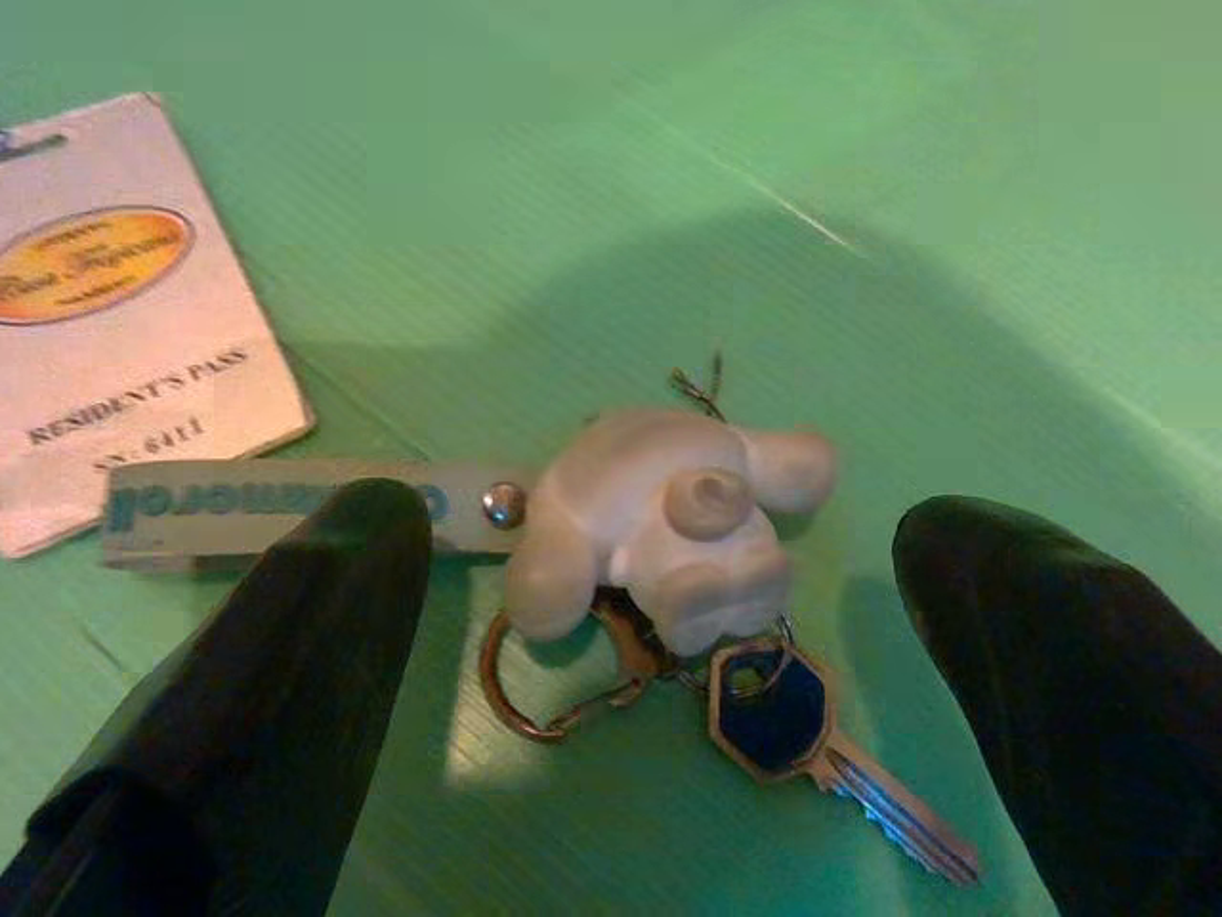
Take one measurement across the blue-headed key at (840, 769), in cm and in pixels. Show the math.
Physical size ≈ 4.7 cm
Endpoints: (713, 657), (969, 884)
Apparent size = sqrt((969 - 713)^2 + (884 - 657)^2) = 342 px
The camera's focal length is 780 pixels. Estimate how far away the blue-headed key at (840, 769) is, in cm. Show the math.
Distance = focal length * physical size / apparent size = 780 * 4.7 / 342 = 10.7 cm
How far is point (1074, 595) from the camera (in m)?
0.070
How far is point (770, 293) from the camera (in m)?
0.147
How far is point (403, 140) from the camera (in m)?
0.152
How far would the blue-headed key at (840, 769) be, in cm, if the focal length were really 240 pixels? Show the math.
Distance = focal length * physical size / apparent size = 240 * 4.7 / 342 = 3.3 cm
